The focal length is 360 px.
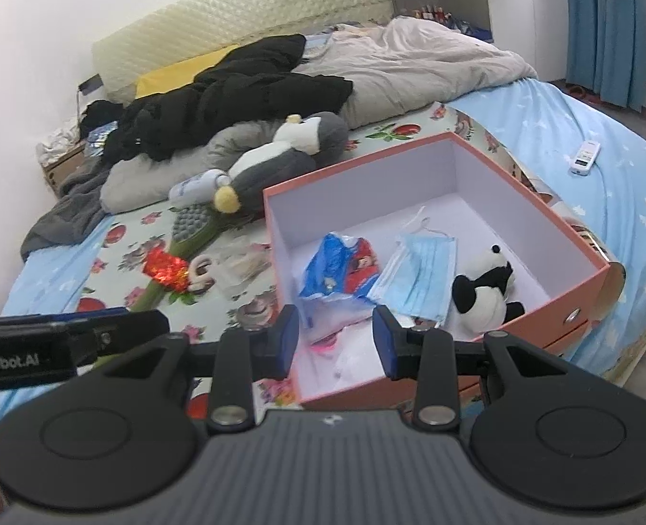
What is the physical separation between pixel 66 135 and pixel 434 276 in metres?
2.122

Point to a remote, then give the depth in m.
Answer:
(584, 156), 0.527 m

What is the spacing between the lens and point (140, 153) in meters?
0.946

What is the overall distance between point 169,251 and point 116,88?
178.8 cm

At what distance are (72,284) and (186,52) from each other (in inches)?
63.99

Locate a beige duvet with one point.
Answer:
[424,58]

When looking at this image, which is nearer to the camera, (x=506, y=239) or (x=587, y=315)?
(x=587, y=315)

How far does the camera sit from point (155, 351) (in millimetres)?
90

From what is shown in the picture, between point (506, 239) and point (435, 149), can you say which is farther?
point (435, 149)

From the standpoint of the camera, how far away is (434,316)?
14.80 inches

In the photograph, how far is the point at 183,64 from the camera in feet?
5.469

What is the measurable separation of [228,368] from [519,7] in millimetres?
2306

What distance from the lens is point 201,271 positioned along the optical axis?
58.4cm

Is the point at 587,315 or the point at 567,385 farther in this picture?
the point at 587,315

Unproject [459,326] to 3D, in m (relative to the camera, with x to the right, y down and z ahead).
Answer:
(0.153, 0.074, 0.374)

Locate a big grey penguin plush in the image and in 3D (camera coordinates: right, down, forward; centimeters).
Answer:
(281, 158), at (-7.6, -18.7, 62.0)

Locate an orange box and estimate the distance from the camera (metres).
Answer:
(562, 306), 0.258 metres

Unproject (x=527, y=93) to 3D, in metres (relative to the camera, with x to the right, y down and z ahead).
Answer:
(0.564, -0.457, 0.775)

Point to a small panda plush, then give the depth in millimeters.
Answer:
(481,289), 352 millimeters

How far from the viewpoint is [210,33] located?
1645 millimetres

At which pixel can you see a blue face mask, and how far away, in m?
[419, 275], 0.439 m

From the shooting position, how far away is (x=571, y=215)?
1.100 ft

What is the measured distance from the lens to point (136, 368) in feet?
0.275
